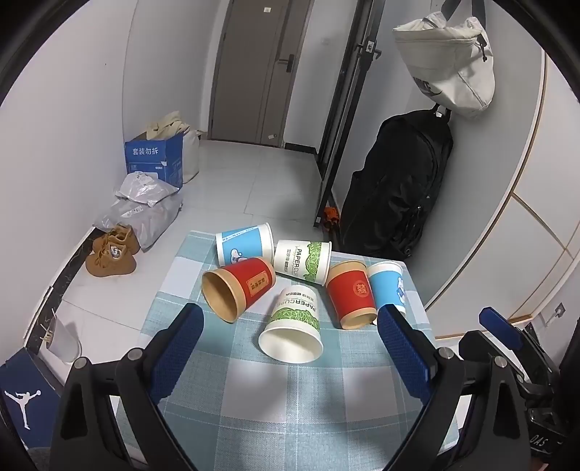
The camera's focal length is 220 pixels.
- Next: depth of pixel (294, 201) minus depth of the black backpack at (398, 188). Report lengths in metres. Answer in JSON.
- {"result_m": 0.951}
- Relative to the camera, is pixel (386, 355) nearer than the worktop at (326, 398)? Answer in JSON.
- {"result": false}
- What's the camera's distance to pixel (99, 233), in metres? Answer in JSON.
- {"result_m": 0.759}
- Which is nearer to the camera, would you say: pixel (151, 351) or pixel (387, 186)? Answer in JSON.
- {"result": "pixel (151, 351)"}
